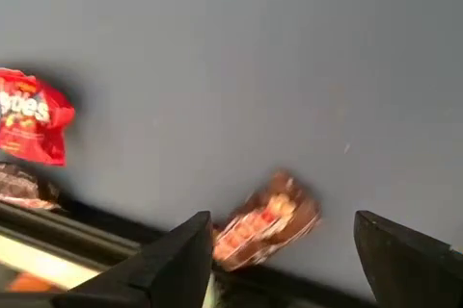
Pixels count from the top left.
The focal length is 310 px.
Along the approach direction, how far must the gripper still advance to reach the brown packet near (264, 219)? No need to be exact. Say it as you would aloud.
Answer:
Seven centimetres
